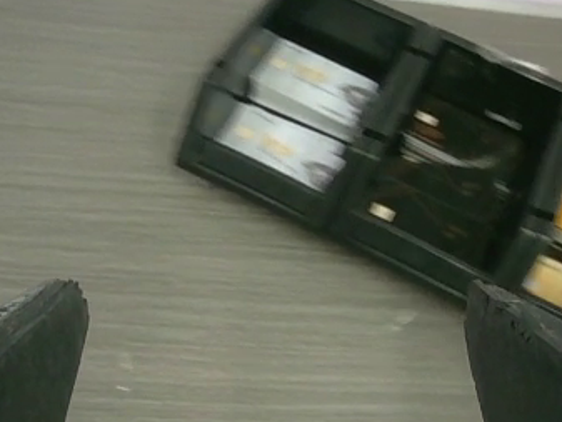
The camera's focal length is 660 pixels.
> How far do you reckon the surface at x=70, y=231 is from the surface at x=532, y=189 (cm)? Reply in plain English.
A straight line from the surface at x=70, y=231 to the surface at x=532, y=189 would be 31.5 centimeters long.
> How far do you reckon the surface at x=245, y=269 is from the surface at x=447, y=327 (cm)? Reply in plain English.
A straight line from the surface at x=245, y=269 to the surface at x=447, y=327 would be 14.5 centimeters long.
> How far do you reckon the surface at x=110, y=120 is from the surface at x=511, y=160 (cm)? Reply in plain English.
A straight line from the surface at x=110, y=120 to the surface at x=511, y=160 would be 31.0 centimeters long.
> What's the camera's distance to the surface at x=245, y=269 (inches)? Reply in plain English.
Looking through the camera, the surface at x=245, y=269 is about 18.0 inches away.
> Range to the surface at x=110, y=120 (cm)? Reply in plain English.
The surface at x=110, y=120 has a depth from the camera of 51.1 centimeters.
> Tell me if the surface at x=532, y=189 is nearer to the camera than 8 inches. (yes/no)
no
